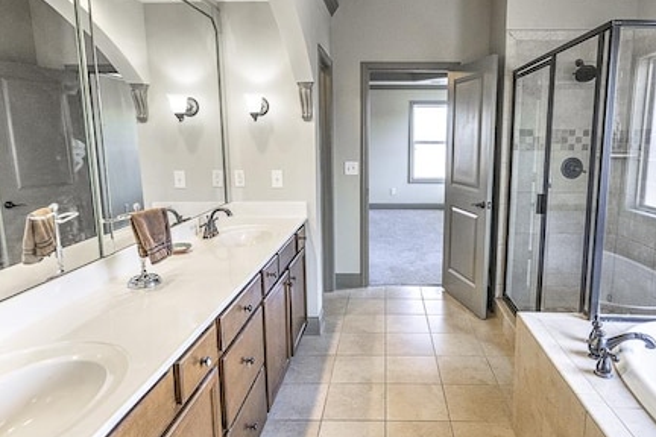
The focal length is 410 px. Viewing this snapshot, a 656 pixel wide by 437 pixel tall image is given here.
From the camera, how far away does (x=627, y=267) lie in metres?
2.38

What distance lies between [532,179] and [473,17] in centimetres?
151

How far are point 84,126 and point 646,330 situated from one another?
2427 mm

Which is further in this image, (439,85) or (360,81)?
(439,85)

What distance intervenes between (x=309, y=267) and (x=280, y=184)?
627 mm

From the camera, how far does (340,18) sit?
3.39 meters

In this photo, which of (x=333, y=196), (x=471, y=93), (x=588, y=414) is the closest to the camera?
(x=588, y=414)

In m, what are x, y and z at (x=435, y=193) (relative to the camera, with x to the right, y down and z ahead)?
(2.12, -0.50, 7.67)

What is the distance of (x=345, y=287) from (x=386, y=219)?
11.0ft

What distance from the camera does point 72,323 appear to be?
4.46 ft

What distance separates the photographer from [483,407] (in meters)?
2.13

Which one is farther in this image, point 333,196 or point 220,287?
point 333,196

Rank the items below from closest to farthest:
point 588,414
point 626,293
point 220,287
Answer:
point 588,414 < point 220,287 < point 626,293

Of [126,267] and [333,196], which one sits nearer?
[126,267]

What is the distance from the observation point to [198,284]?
165cm

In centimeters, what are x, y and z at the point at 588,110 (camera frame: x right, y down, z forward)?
(173, -72, 245)

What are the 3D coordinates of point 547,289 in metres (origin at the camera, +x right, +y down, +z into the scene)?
(1.49, 0.47, 2.60)

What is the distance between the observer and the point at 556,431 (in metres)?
1.47

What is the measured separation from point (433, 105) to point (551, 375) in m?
6.68

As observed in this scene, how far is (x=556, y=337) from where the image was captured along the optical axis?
5.50ft

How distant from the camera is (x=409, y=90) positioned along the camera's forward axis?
737 centimetres

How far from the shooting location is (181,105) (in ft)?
7.88

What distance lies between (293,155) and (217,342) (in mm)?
1610
